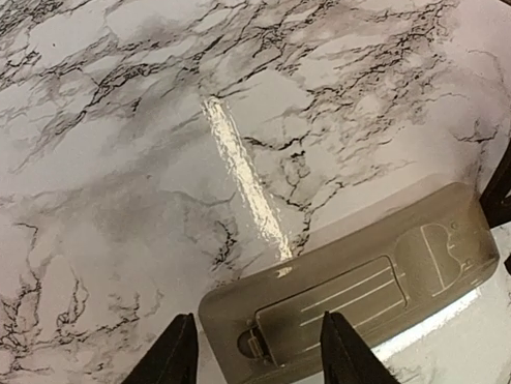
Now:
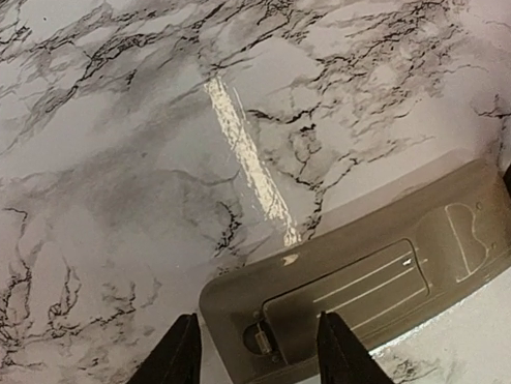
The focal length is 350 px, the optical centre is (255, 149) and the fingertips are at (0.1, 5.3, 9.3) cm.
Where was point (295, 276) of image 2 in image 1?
[285, 288]
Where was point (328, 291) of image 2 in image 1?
[315, 302]
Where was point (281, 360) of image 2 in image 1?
[272, 363]
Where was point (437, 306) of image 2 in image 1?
[414, 318]
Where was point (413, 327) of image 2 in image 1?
[391, 337]
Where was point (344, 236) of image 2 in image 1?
[331, 252]
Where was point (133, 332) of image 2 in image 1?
[137, 339]
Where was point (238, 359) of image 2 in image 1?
[233, 362]
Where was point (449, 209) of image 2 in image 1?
[425, 229]
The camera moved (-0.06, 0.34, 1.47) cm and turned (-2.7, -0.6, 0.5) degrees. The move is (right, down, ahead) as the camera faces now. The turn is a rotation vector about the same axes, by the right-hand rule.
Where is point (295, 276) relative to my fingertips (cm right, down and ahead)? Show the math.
Same point in image 1: (285, 288)
Lens distortion: small
Corrected for the turn = (285, 288) rotated by (2.7, 0.6, -0.5) degrees = (289, 269)
Disparity in y = 269 − 276 = -7 px, too small to triangulate
Depth by eye ≈ 11.0 cm
Right of the camera ≈ 1.3 cm
Down from the camera ≈ 4.2 cm
Offset = (right, down, depth) − fingertips = (1.3, 4.2, 11.0) − (0.1, 5.3, 9.3) = (1.2, -1.1, 1.7) cm
Is that point where the fingertips would close? no
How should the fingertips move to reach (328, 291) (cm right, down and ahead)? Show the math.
Same point in image 1: (315, 302)
Lens distortion: too large to triangulate
Depth by eye ≈ 10.8 cm
Right of the camera ≈ 2.4 cm
Down from the camera ≈ 4.7 cm
Offset = (right, down, depth) − fingertips = (2.4, 4.7, 10.8) − (0.1, 5.3, 9.3) = (2.3, -0.6, 1.5) cm
Is that point where the fingertips would close? no
